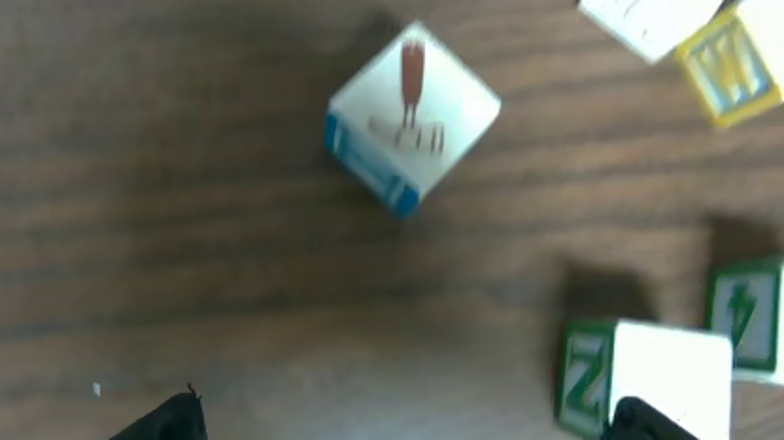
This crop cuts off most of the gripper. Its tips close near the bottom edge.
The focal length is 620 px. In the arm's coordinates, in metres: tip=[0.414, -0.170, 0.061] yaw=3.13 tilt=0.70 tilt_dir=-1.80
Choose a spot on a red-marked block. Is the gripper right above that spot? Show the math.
Red-marked block: pixel (412, 119)
Going straight down, the gripper lands at: (354, 400)
Offset right in the image: about 0.008 m
Offset up in the image: about 0.065 m
Image right, in the arm's axes = (cos(yaw), sin(yaw)) = (cos(3.13), sin(3.13)) = (-1.000, 0.012)
Image up, in the arm's axes = (-sin(yaw), cos(yaw)) = (-0.012, -1.000)
Move = offset right * image right + offset up * image up = 0.008 * (-1.000, 0.012) + 0.065 * (-0.012, -1.000) = (-0.009, -0.065) m
Target = tip + move = (0.414, -0.170) + (-0.009, -0.065) = (0.405, -0.235) m
Length of the move = sqrt((-0.009)^2 + (-0.065)^2) = 0.066 m
Lined up (within 0.02 m)? 0.066 >= 0.02, so no
